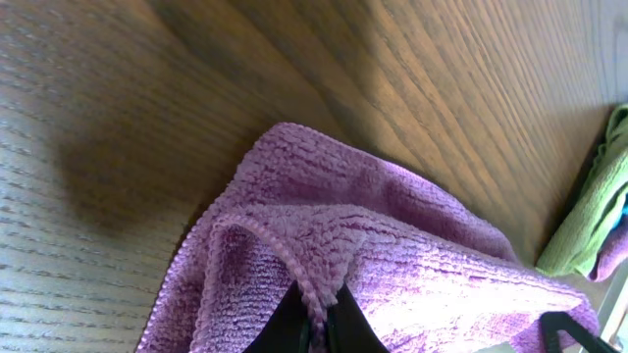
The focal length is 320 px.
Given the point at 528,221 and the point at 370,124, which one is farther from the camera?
the point at 528,221

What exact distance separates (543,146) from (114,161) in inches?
12.60

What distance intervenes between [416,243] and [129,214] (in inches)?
4.12

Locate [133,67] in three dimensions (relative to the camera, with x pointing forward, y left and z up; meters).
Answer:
(0.088, 0.051, 0.031)

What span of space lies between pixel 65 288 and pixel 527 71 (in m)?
0.280

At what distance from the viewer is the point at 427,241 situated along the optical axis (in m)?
0.135

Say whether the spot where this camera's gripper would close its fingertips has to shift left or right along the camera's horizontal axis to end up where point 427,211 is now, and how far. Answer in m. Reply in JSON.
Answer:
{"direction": "right", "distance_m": 0.060}

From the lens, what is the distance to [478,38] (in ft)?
0.585

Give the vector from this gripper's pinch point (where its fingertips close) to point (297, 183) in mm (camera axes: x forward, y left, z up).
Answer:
(27, 6, 31)

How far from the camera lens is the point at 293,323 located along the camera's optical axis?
6.4cm

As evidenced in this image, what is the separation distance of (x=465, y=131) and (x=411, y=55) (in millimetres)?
73

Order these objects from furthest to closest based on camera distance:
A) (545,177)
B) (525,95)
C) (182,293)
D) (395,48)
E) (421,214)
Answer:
(545,177), (525,95), (421,214), (395,48), (182,293)

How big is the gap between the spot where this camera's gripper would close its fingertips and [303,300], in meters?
0.023

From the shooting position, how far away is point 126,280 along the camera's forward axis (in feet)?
0.339

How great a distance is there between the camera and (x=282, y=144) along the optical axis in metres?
0.117

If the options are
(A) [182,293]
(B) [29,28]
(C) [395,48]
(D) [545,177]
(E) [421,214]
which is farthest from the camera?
(D) [545,177]

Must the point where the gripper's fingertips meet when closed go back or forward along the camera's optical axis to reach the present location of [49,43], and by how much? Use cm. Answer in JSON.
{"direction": "back", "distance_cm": 1.8}

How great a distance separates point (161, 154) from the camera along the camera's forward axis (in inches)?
3.90

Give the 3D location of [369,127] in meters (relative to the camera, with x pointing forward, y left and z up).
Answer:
(0.148, -0.024, 0.023)

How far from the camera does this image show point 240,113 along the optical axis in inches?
4.35

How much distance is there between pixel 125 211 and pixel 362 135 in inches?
3.88

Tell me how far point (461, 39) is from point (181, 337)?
191 mm

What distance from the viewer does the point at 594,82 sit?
1.022ft

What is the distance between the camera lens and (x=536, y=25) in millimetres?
212

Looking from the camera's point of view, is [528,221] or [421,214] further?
[528,221]

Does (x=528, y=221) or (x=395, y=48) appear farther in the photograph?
(x=528, y=221)

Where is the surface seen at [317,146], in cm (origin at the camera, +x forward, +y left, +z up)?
(12.4, 0.0, 1.2)
